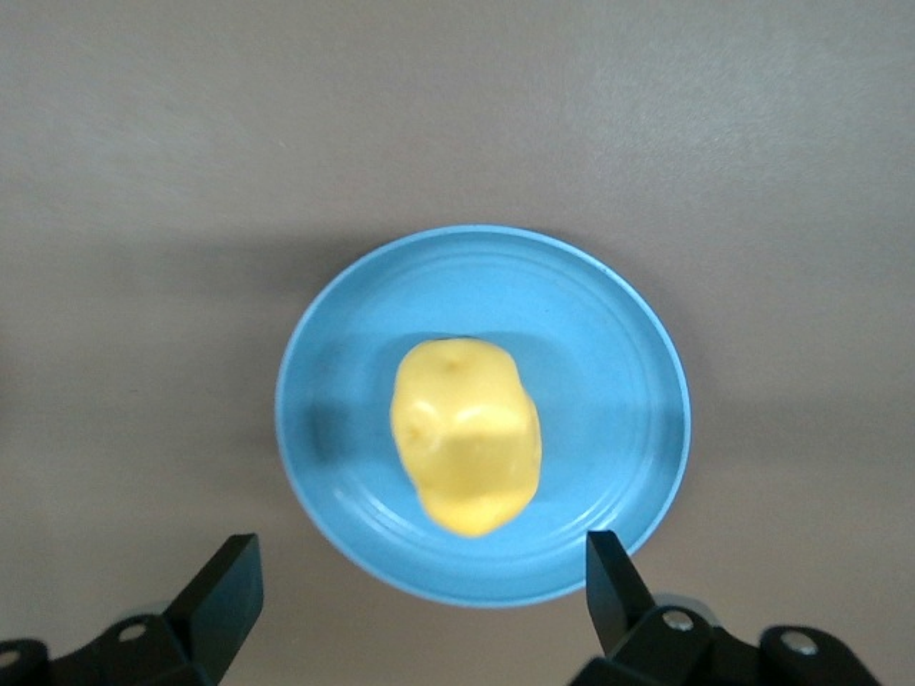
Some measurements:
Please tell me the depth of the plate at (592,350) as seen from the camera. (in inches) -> Close to 10.6 in.
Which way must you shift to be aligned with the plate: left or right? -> right
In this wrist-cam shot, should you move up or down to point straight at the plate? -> Up.
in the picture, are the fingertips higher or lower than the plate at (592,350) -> In the picture, the fingertips appear lower than the plate at (592,350).
